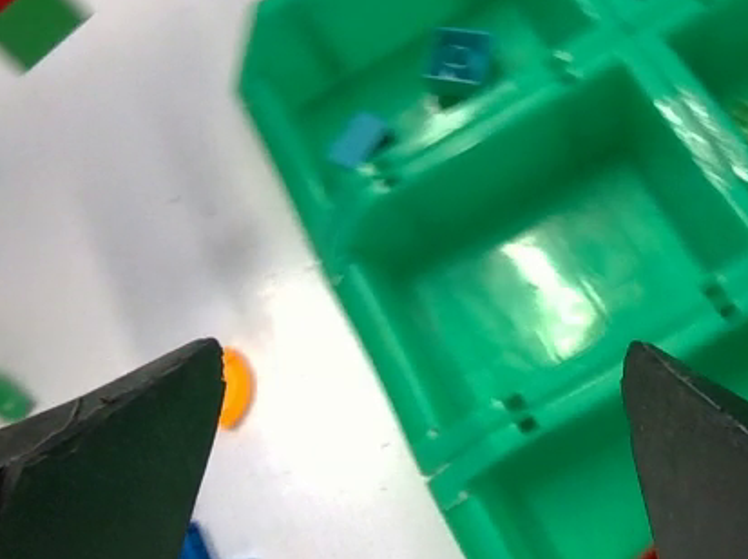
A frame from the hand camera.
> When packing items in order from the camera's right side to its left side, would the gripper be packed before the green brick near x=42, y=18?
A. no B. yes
B. yes
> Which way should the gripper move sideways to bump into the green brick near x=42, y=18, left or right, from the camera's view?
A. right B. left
B. left
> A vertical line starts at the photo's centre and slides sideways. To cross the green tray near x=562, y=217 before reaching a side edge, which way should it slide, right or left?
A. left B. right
B. right
